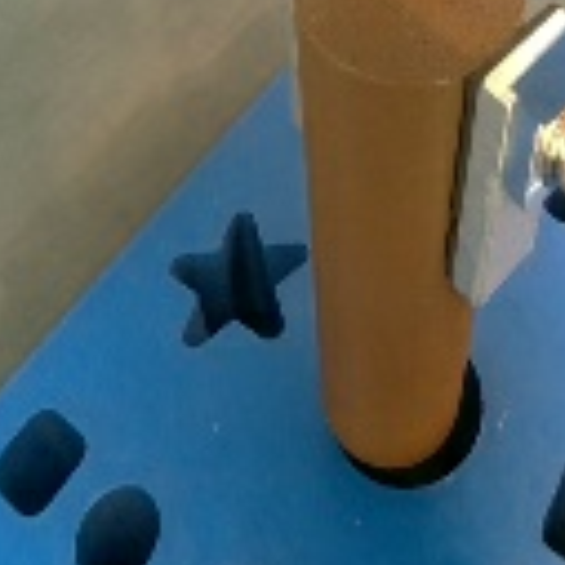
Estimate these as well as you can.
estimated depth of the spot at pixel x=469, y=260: 0.13m
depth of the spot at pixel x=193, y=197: 0.26m
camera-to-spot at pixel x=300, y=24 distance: 0.12m
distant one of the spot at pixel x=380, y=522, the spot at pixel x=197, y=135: the spot at pixel x=197, y=135
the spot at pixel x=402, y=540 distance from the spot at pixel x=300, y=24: 0.10m
